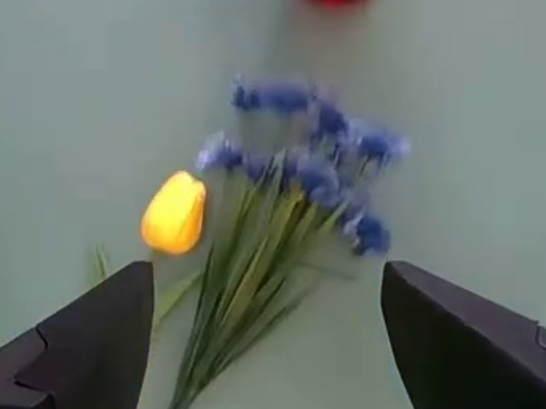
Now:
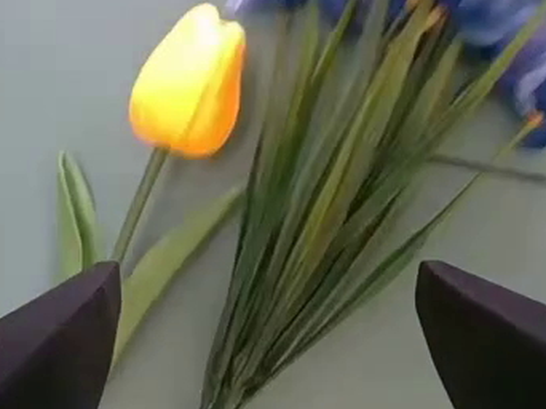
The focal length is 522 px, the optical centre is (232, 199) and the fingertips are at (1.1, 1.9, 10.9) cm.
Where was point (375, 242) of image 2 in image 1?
[271, 305]
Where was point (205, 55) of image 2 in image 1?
[186, 205]
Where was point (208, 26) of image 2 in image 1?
[186, 184]
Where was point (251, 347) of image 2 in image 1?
[204, 360]
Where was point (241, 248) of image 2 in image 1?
[200, 306]
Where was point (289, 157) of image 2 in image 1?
[229, 255]
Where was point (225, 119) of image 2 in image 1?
[194, 234]
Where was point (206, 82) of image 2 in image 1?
[186, 220]
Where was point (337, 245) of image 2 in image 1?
[253, 304]
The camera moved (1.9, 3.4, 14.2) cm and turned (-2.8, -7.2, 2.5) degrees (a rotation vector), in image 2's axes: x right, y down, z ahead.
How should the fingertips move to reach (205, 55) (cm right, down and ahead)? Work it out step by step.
Match in image 1: (186, 205)
Lens distortion: small
Without the rotation = (186, 205) rotated by (2.8, 7.2, -2.5) degrees = (251, 180)
Disparity in y = 180 − 55 = 125 px
Pixels from centre = 180 − 199 = -19 px
Depth = (focal length × move down − pixels from centre × move ahead) / disparity = (522 × 3.4 − (-19) × 14.2) / 125 = (1774.8 − (-269.8)) / 125 = 2044.6 / 125 = 16.4 cm
Right of the camera = (x − centre x) × depth / focal length = (205 − 232) × 16.4 / 522 = -0.8 cm
Down from the camera = (y − centre y) × depth / focal length = (55 − 199) × 16.4 / 522 = -4.5 cm
From the fingertips = (right, down, depth) − fingertips = (-0.8, -4.5, 16.4) − (1.1, 1.9, 10.9) = (-1.9, -6.4, 5.5) cm
If I closed now, would that point be between the fingertips? no
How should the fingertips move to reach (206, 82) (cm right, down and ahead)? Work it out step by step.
Match in image 1: (186, 220)
Lens distortion: small
Without the rotation = (186, 220) rotated by (2.8, 7.2, -2.5) degrees = (252, 195)
Disparity in y = 195 − 82 = 113 px
Pixels from centre = 195 − 199 = -4 px
Depth = (focal length × move down − pixels from centre × move ahead) / disparity = (522 × 3.4 − (-4) × 14.2) / 113 = (1774.8 − (-56.8)) / 113 = 1831.6 / 113 = 16.2 cm
Right of the camera = (x − centre x) × depth / focal length = (206 − 232) × 16.2 / 522 = -0.8 cm
Down from the camera = (y − centre y) × depth / focal length = (82 − 199) × 16.2 / 522 = -3.6 cm
From the fingertips = (right, down, depth) − fingertips = (-0.8, -3.6, 16.2) − (1.1, 1.9, 10.9) = (-1.9, -5.5, 5.3) cm
If I closed now, would that point be between the fingertips? no
